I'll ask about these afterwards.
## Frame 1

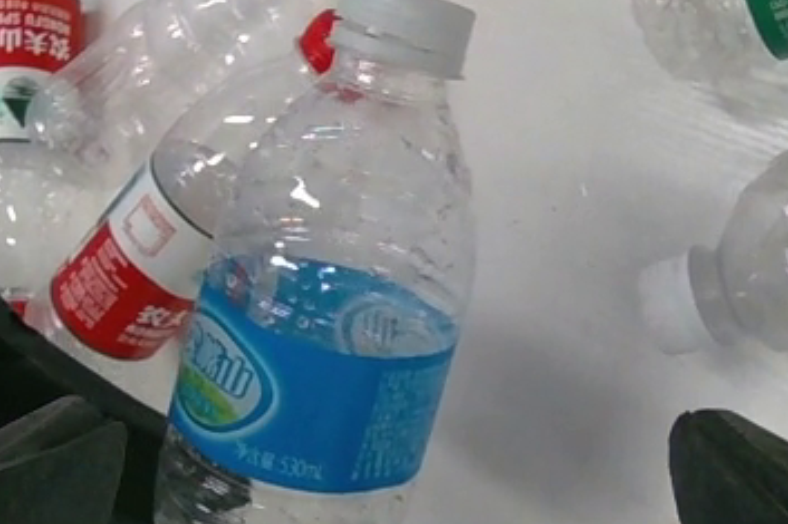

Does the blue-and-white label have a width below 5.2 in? yes
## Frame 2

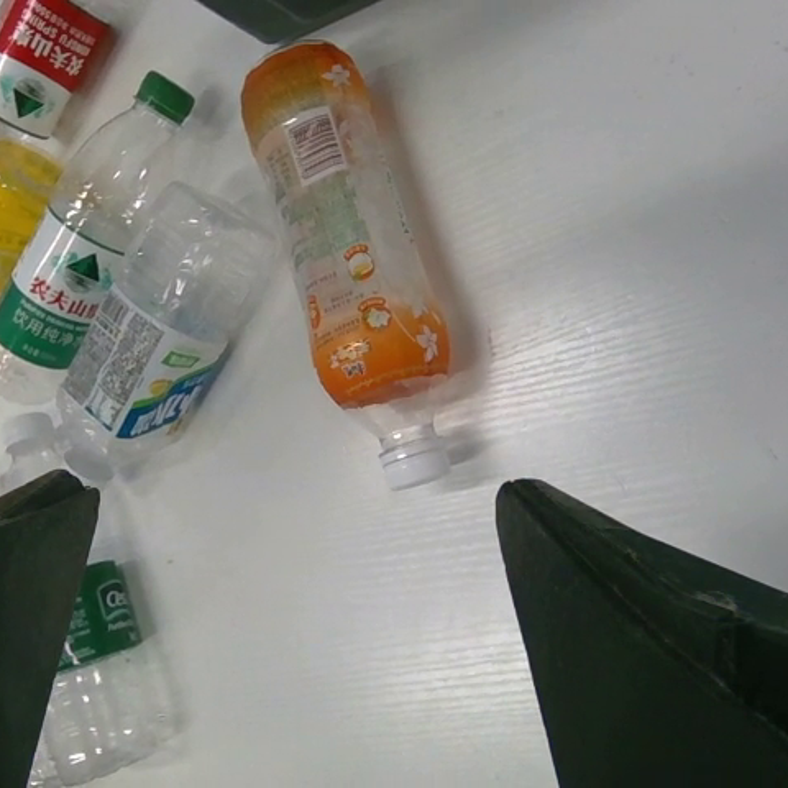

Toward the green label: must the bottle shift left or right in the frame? left
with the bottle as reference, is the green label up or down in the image down
